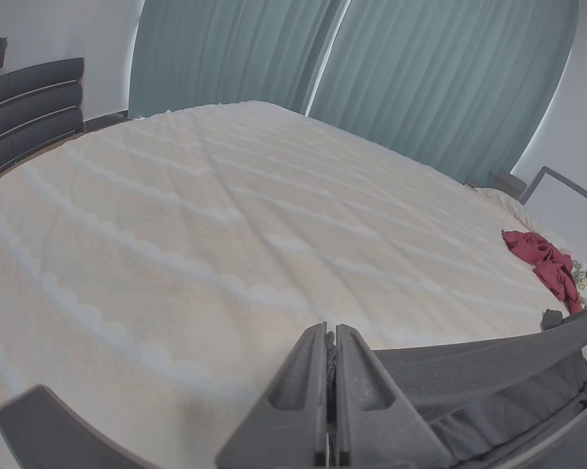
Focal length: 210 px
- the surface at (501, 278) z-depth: 29.2 centimetres
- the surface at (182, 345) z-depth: 12.6 centimetres
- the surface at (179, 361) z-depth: 11.8 centimetres
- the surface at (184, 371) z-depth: 11.4 centimetres
